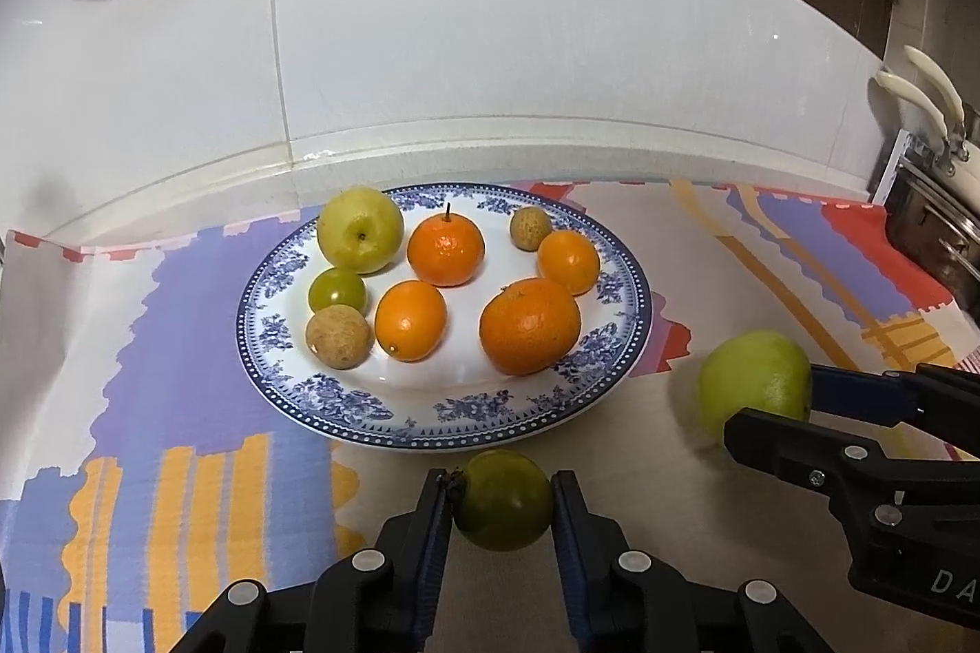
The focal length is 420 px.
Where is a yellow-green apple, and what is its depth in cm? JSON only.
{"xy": [359, 229], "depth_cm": 20.3}
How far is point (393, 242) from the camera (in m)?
0.21
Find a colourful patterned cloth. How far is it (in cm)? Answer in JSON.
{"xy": [182, 403], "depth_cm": 16.3}
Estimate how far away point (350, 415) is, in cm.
15.3
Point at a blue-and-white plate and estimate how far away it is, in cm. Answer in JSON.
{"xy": [313, 389], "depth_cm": 16.2}
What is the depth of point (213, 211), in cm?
24.5
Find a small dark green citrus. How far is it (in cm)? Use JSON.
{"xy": [503, 499], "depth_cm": 10.2}
